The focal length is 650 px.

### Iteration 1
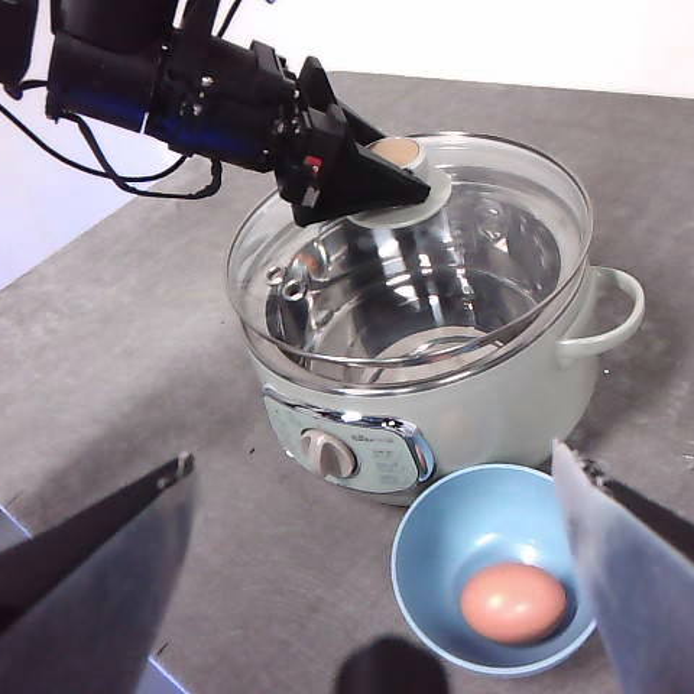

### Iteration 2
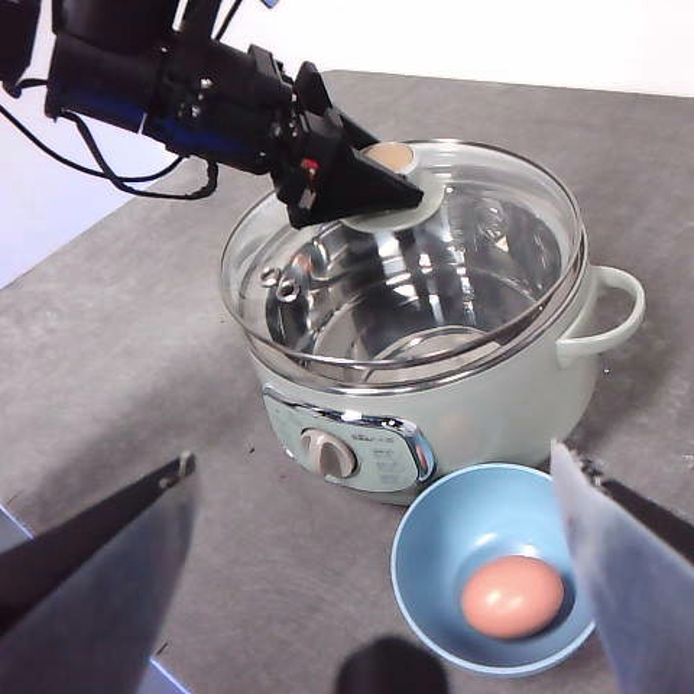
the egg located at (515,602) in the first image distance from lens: 35.9 cm
